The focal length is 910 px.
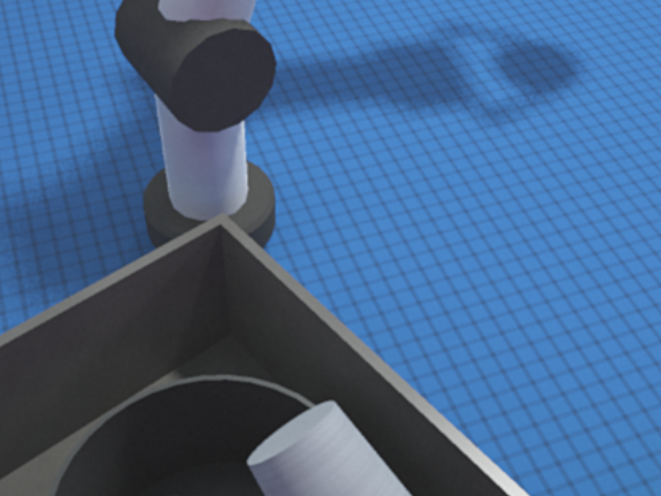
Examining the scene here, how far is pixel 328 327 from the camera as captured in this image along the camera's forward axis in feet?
1.763

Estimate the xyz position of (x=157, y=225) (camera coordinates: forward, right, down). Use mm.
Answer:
(708, -134, -18)

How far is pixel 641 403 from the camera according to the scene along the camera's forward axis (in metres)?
0.646

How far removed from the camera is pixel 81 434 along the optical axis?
2.021ft

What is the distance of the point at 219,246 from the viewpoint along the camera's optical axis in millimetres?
604

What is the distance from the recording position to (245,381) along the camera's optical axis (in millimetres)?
534

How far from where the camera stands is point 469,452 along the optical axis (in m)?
0.481

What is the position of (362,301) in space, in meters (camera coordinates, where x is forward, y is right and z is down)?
(0.704, 0.024, 0.041)

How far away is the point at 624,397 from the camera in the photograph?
0.650m

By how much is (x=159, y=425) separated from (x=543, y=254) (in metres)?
0.350

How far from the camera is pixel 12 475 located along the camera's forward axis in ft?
1.951

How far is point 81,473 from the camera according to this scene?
1.684 ft

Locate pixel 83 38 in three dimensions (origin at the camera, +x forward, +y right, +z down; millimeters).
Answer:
(931, -252, -214)

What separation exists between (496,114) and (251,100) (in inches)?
12.44
